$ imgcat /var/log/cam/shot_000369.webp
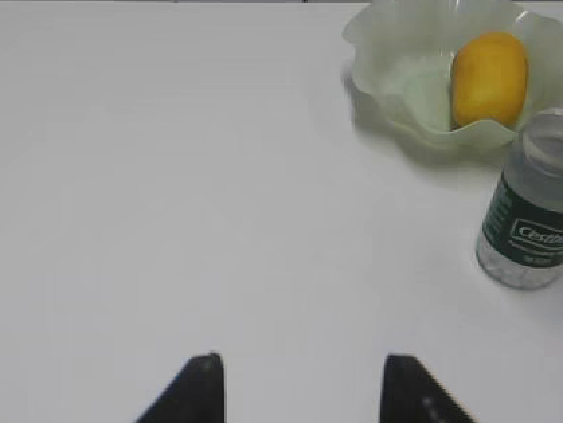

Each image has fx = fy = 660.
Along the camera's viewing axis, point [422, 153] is 21.2 inches out.
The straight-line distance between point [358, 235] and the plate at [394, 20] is 9.6 inches.
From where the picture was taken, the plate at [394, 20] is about 24.1 inches away.
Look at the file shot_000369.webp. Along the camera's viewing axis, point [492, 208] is 16.8 inches out.
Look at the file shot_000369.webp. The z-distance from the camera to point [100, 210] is 18.7 inches.
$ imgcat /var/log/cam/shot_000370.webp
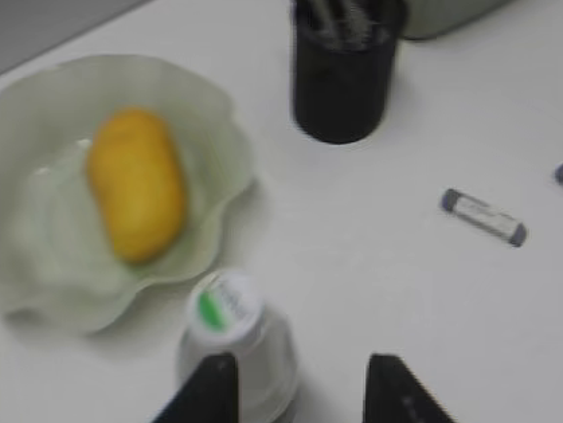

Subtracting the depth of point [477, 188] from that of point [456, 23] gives 3.2 inches.
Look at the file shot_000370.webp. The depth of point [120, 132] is 18.0 inches.
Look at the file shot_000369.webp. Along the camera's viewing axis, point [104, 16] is 25.8 inches out.
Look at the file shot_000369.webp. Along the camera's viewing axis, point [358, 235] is 18.5 inches out.
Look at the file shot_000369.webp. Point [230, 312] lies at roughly 16.5 inches from the camera.
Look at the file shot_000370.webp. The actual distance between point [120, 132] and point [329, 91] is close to 5.9 inches.
